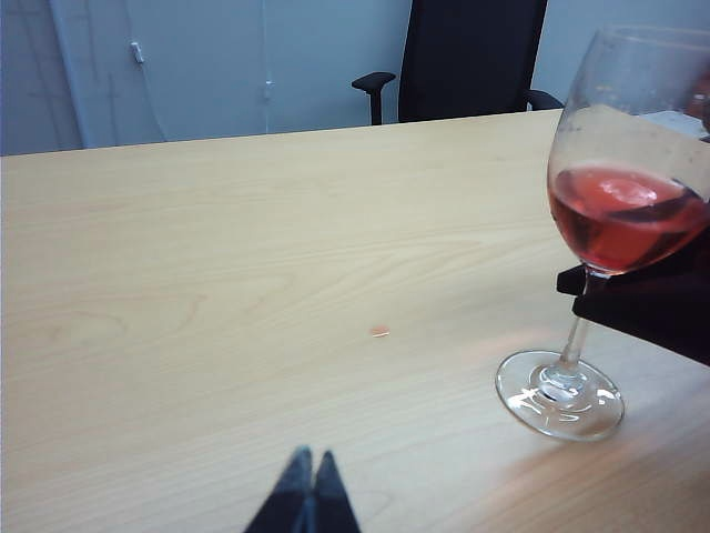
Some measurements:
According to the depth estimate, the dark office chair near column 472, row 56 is 175.3 cm from the camera.
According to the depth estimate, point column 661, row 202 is 20.4 cm from the camera.
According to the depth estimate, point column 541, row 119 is 85.3 cm from the camera.
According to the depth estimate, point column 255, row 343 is 33.6 cm from the camera.
